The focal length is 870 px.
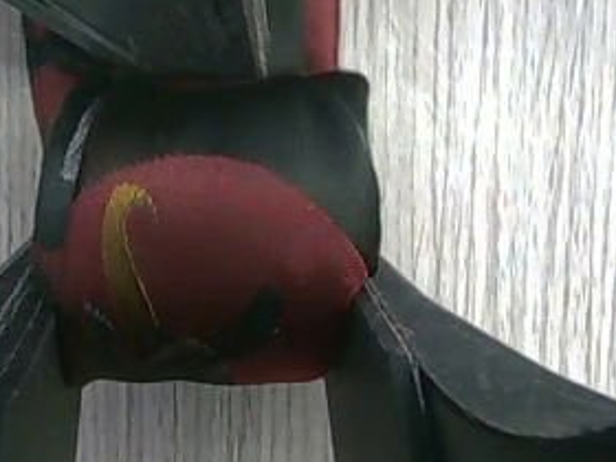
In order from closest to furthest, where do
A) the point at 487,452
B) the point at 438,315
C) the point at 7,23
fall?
the point at 487,452 → the point at 438,315 → the point at 7,23

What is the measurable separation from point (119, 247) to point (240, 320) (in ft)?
0.059

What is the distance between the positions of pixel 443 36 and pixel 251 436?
0.262 ft

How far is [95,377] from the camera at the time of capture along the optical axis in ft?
0.387

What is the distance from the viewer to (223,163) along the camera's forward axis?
0.358ft

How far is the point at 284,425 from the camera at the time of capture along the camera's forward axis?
16.2cm

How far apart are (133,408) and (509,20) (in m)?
0.097

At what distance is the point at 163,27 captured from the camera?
112 millimetres

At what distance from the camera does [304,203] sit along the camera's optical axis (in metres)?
0.111

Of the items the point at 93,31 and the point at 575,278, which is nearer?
the point at 93,31

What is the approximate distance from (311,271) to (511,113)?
0.201ft

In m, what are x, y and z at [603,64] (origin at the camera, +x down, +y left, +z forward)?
(-0.029, -0.052, 0.155)

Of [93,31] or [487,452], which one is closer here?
[487,452]

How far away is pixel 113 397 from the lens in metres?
0.159

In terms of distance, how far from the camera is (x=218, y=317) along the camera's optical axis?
4.40 inches

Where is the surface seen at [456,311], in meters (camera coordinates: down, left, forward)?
(0.014, -0.026, 0.160)

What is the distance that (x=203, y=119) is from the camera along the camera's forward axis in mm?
114

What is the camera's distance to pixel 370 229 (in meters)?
0.117

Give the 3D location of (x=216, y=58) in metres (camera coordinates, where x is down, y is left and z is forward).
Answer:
(-0.024, 0.013, 0.116)

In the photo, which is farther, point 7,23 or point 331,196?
point 7,23

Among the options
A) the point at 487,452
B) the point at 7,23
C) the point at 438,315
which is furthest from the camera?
the point at 7,23
